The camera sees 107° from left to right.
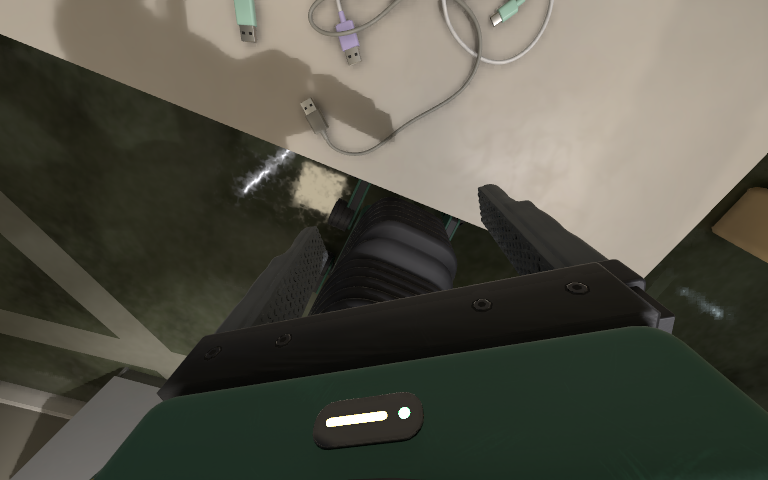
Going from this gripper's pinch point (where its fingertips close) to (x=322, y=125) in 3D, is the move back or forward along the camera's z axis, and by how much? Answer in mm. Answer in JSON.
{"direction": "forward", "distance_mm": 91}

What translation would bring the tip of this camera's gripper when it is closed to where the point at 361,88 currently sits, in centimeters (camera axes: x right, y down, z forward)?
(-3.0, -13.2, 8.3)

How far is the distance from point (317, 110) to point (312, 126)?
1.6cm

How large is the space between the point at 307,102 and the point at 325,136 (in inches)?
1.32

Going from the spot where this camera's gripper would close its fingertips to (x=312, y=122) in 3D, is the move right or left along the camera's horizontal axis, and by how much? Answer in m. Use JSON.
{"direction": "left", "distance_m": 0.078}

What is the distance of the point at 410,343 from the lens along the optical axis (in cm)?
6.2

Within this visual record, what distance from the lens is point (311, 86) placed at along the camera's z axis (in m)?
0.269

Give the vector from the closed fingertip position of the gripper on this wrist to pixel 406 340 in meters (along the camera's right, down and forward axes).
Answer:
(-0.004, 0.033, -0.122)

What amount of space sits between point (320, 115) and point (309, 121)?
0.012 m

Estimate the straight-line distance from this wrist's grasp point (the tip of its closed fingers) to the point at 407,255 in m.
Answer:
0.423

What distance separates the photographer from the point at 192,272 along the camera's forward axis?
1.307 meters

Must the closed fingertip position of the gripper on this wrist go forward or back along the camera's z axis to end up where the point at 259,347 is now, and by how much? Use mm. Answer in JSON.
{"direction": "back", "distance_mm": 111}

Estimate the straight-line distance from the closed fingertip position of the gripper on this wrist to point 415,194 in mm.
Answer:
135

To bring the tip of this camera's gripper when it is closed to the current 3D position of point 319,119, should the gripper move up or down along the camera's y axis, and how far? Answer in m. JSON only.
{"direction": "up", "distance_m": 0.105}

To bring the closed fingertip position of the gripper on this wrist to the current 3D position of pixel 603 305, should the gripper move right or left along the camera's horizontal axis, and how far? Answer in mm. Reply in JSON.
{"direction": "right", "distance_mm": 35}

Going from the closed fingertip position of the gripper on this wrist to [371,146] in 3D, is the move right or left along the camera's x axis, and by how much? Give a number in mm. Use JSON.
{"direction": "left", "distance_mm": 22}

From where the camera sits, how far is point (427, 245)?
0.614 metres

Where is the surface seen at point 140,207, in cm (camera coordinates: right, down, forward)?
(-99.9, -13.3, 117.1)

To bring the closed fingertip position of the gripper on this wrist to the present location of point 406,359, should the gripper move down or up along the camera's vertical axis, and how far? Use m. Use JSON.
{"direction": "down", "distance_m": 0.036}

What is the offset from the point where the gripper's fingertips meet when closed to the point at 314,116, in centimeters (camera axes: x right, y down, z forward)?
(-7.6, -10.8, 8.8)
